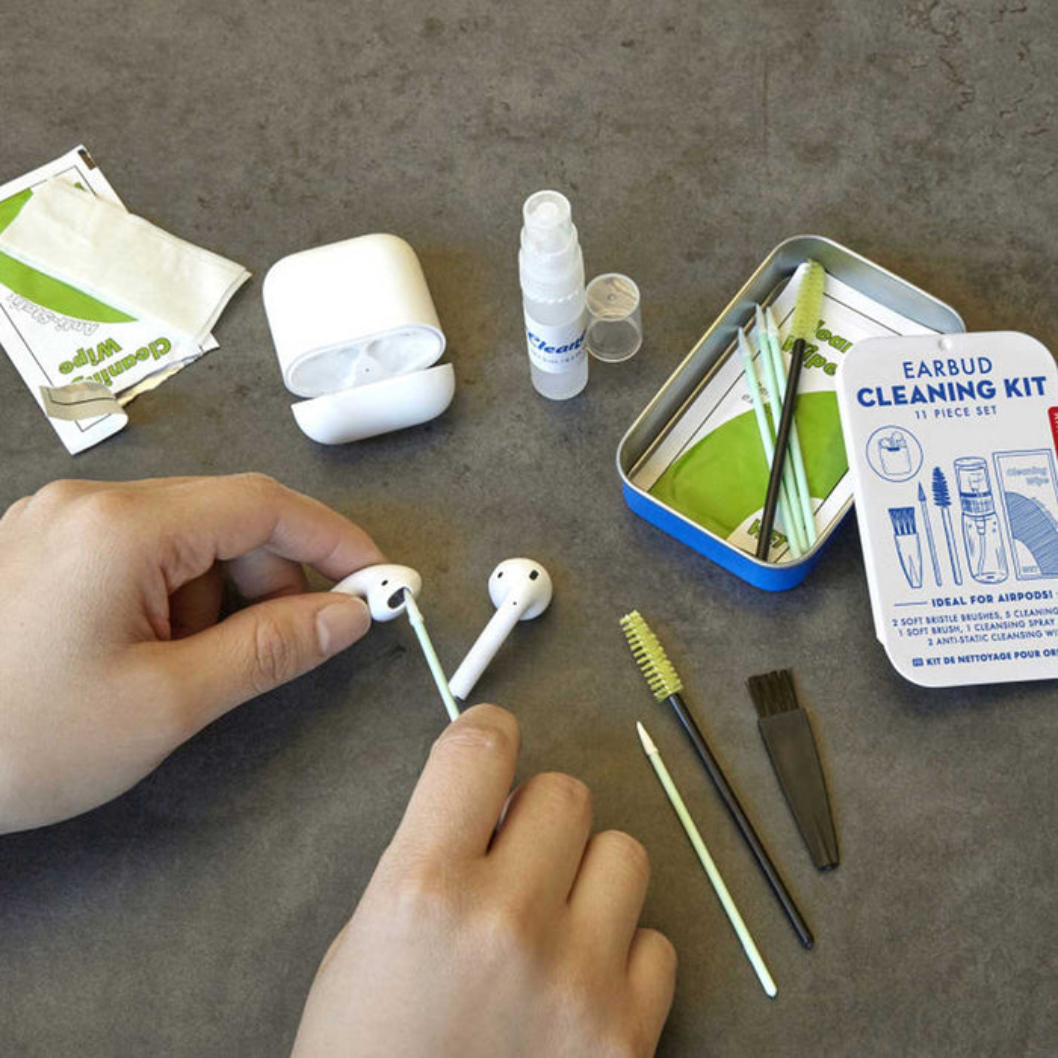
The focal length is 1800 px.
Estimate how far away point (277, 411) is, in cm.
49.8
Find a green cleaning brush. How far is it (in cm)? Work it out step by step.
Location: (797, 358)
Edge pixels: (761, 558), (815, 262)
Size in the image = sqrt((815 - 761)^2 + (558 - 262)^2) = 301 px
Real size ≈ 8.1 cm
Depth = focal length * real size / size in the image = 1800 * 8.1 / 301 = 48.4 cm
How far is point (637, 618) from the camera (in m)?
0.464
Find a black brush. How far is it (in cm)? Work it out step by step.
Location: (730, 800)
Edge pixels: (627, 615), (809, 945)
Size in the image = sqrt((809 - 627)^2 + (945 - 615)^2) = 377 px
Real size ≈ 9.6 cm
Depth = focal length * real size / size in the image = 1800 * 9.6 / 377 = 45.8 cm
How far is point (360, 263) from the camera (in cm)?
48.0
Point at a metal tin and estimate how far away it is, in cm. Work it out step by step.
Location: (714, 360)
Edge pixels: (668, 532), (853, 251)
Size in the image = sqrt((853 - 668)^2 + (532 - 251)^2) = 336 px
Real size ≈ 9.0 cm
Depth = focal length * real size / size in the image = 1800 * 9.0 / 336 = 48.2 cm
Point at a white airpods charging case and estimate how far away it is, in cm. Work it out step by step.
Location: (357, 339)
Edge pixels: (325, 247), (389, 431)
Size in the image = sqrt((389 - 325)^2 + (431 - 247)^2) = 195 px
Real size ≈ 5.2 cm
Depth = focal length * real size / size in the image = 1800 * 5.2 / 195 = 48.0 cm
